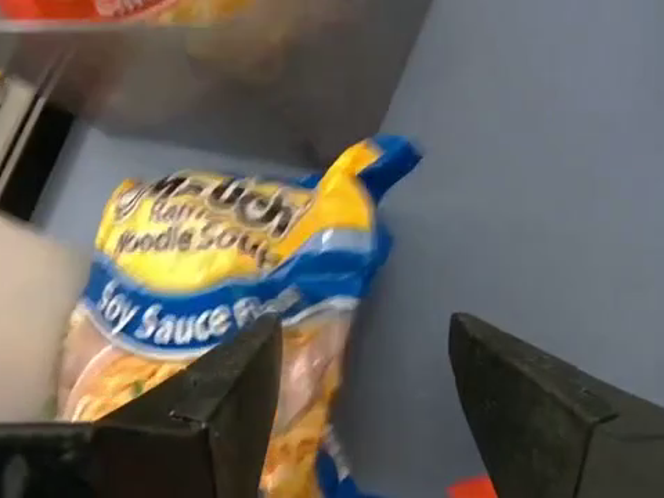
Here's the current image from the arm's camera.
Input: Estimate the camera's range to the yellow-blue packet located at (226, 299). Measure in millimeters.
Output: 119
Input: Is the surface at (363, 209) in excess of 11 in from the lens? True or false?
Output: false
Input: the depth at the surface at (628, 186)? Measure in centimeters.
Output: 13.9
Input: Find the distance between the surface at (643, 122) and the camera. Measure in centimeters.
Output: 14.5
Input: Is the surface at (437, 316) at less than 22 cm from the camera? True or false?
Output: true
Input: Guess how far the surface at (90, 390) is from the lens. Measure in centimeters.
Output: 13.1
